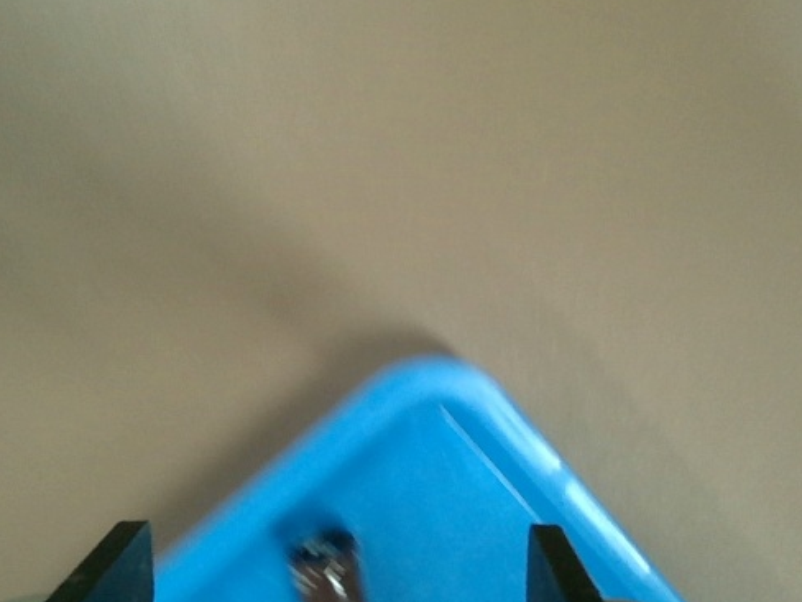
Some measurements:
Query: L/R offset to the small dark electrolytic capacitor located at column 326, row 564 from the tips (millimeters)? No need to be exact.
Result: Left: 11 mm
Query: How far forward until the jaws are level with the small dark electrolytic capacitor located at column 326, row 564 (millimeters)? No need to be exact.
Result: Around 83 mm
Query: Would the jaws have to travel up or down in the wrist-cam image to be aimed directly at the small dark electrolytic capacitor located at column 326, row 564?
Result: Down
